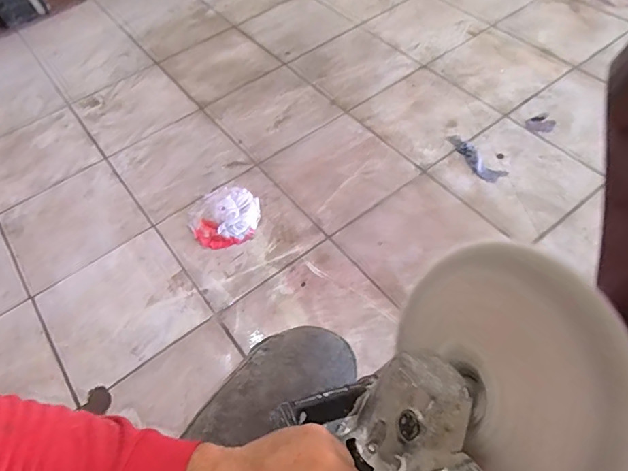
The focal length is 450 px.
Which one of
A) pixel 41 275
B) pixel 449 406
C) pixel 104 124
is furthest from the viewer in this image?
pixel 104 124

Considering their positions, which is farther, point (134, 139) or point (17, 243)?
point (134, 139)

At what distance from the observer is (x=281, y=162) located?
1153 millimetres

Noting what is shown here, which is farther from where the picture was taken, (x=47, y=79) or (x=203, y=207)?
(x=47, y=79)

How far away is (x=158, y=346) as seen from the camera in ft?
2.940

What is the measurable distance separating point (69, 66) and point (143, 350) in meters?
1.074

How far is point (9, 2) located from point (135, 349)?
1.375 meters

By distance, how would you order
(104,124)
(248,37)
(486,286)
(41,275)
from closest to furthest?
(486,286) < (41,275) < (104,124) < (248,37)

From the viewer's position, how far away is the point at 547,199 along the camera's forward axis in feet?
3.323

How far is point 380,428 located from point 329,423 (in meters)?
0.056

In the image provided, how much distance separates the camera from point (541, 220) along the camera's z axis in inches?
38.50

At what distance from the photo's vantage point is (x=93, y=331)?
2.992 feet

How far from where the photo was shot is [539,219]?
0.980 metres

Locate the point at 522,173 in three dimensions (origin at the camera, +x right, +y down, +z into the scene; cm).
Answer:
(49.6, -14.8, 106.8)

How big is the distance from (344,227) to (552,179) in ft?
1.644

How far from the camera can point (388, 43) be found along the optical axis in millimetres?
1387

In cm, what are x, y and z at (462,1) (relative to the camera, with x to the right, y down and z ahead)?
(48.4, -76.4, 146.4)

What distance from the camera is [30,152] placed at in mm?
1226

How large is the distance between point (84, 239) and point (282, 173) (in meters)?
0.487

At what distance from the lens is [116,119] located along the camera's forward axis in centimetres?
128.0

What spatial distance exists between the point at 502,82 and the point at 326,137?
0.517 metres

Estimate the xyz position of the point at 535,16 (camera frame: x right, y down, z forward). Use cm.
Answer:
(70.0, -69.1, 141.5)

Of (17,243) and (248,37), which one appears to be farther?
(248,37)
